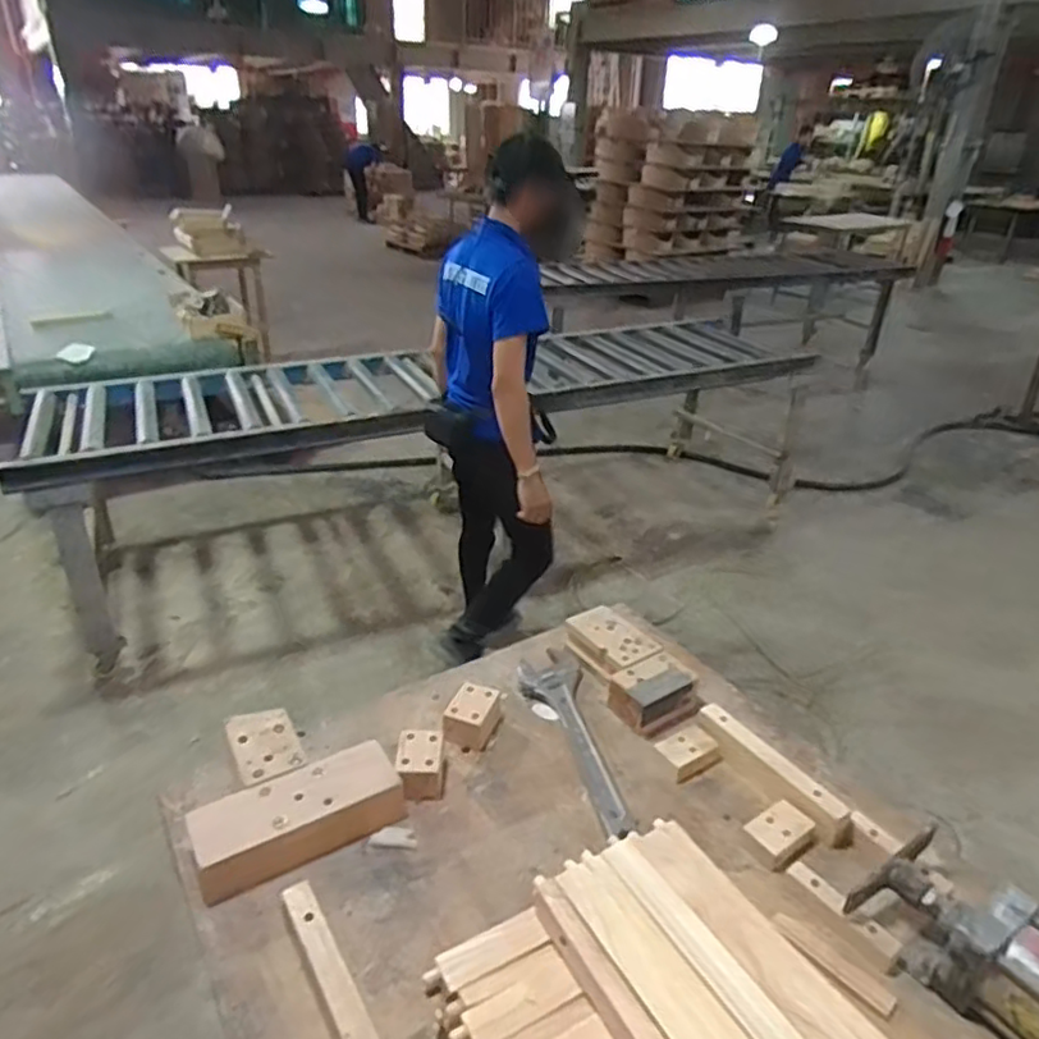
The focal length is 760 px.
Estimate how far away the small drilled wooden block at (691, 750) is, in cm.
101.2
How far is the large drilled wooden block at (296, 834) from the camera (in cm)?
87.9
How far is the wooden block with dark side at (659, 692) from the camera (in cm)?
109.0
